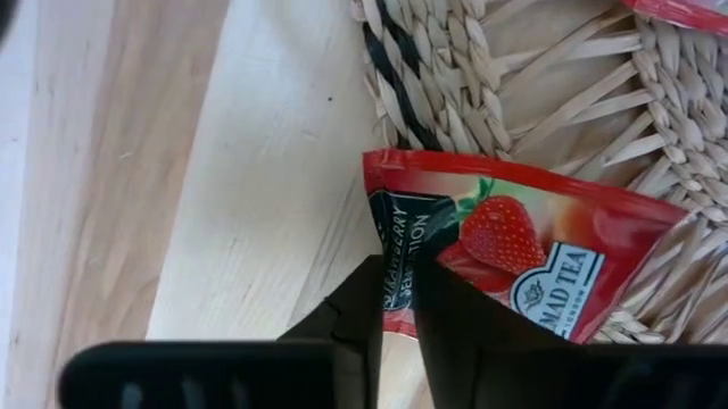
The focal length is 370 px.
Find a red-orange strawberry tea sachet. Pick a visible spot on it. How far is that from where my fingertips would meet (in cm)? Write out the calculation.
Where the fingertips would meet: pixel (400, 273), depth ≈ 11.0 cm
Red-orange strawberry tea sachet: pixel (547, 236), depth ≈ 9.1 cm
Forward = object depth - fingertip depth = 9.1 - 11.0 = -1.9 cm
Right of the fingertips ≈ 3.5 cm
Down from the fingertips ≈ -1.2 cm
Straight-line distance = √(forward² + right² + down²) = √((-1.9)² + 3.5² + (-1.2)²) = 4.2 cm
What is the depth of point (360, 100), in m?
0.095
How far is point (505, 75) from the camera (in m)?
0.090
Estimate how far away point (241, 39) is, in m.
0.089
